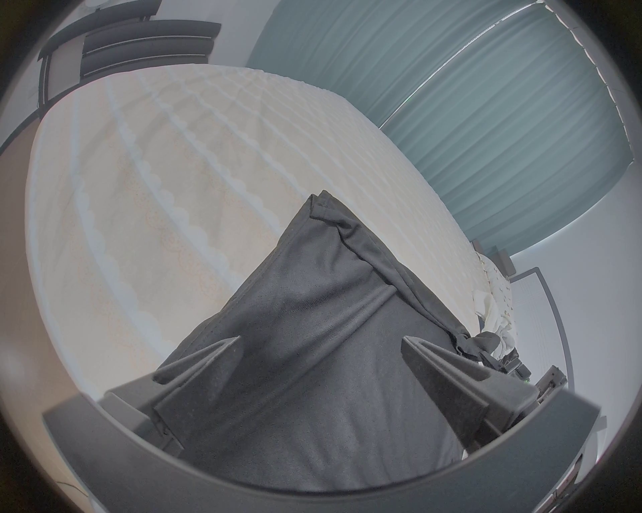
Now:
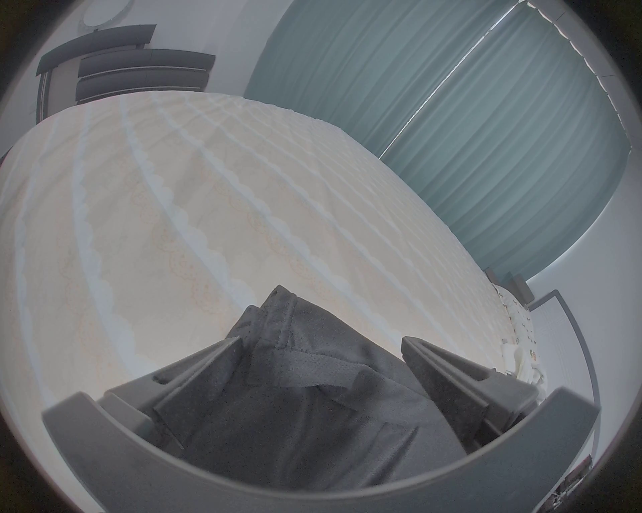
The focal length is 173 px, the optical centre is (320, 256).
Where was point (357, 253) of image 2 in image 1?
[358, 190]
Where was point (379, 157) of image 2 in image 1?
[380, 127]
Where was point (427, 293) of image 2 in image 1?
[405, 225]
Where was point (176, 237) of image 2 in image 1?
[267, 165]
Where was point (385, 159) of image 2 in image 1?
[384, 129]
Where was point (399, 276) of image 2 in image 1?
[385, 209]
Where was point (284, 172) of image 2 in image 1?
[312, 137]
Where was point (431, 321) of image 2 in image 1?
[406, 240]
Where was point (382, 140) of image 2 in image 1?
[384, 112]
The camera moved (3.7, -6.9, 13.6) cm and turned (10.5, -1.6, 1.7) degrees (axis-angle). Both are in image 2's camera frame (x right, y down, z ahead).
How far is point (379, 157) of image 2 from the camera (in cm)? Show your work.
Same point in image 1: (380, 127)
Lens distortion: too large to triangulate
Depth ≈ 118.4 cm
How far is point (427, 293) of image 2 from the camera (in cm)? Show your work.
Same point in image 1: (405, 225)
Lens distortion: too large to triangulate
Depth ≈ 25.4 cm
